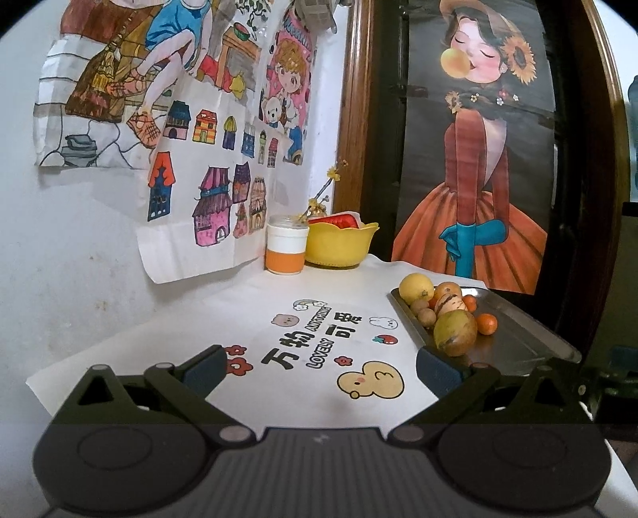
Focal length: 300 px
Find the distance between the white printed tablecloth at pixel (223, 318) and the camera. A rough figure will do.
The camera is 35 centimetres from the white printed tablecloth at pixel (223, 318).
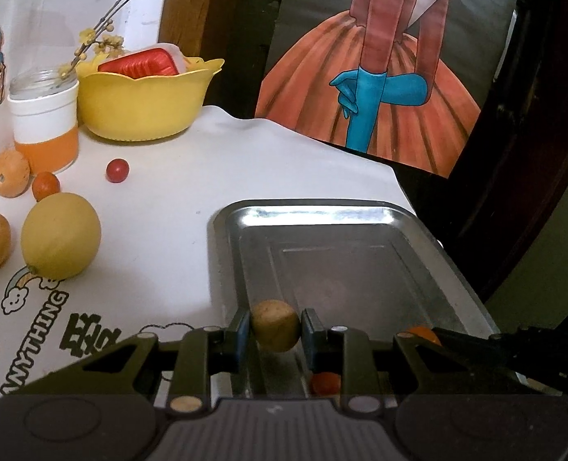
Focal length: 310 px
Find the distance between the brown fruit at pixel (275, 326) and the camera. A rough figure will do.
The camera is 14 centimetres from the brown fruit at pixel (275, 326).
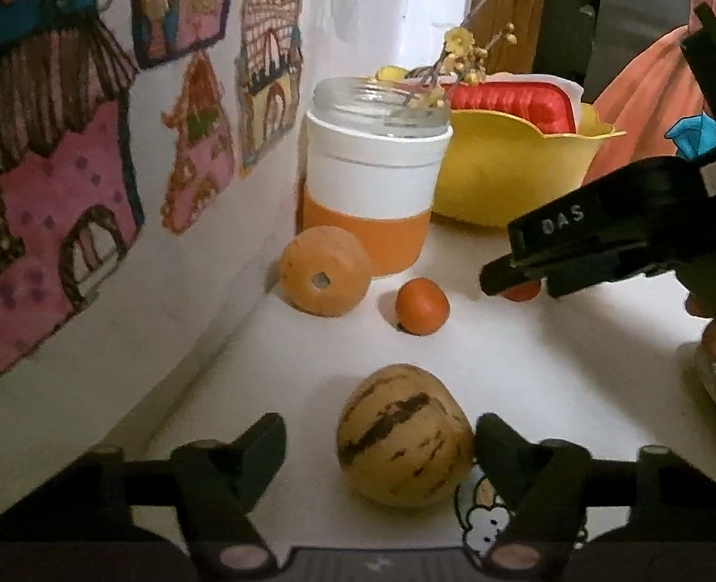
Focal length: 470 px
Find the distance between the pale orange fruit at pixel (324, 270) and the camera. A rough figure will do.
The camera is 23 centimetres from the pale orange fruit at pixel (324, 270).
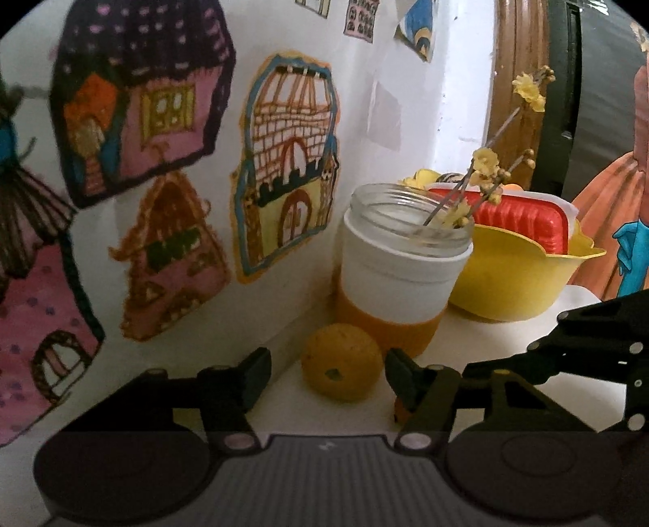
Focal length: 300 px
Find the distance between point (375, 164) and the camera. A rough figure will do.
The camera is 21 centimetres from point (375, 164).
